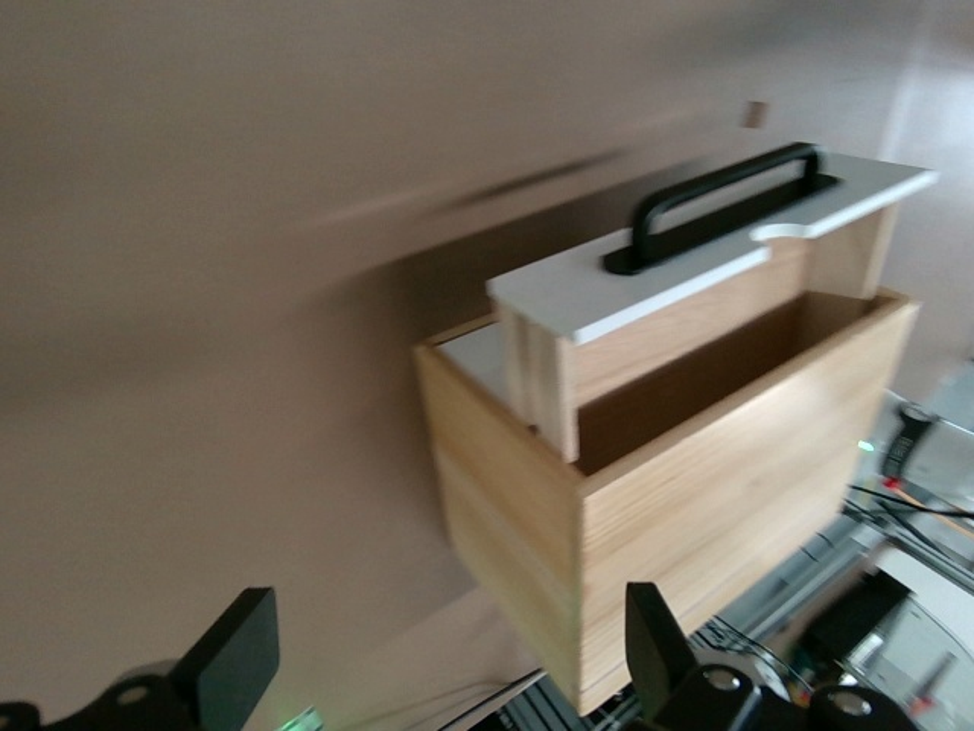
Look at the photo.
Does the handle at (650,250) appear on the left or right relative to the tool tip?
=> Right, judging by the image.
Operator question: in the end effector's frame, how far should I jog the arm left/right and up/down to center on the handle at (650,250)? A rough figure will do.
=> Move the gripper 0.10 m to the right and 0.12 m up.
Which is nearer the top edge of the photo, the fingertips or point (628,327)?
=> Point (628,327) is nearer the top of the photo than the fingertips.
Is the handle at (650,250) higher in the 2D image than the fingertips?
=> Yes.
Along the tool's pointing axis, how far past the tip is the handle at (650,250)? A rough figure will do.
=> Close to 0.17 m.
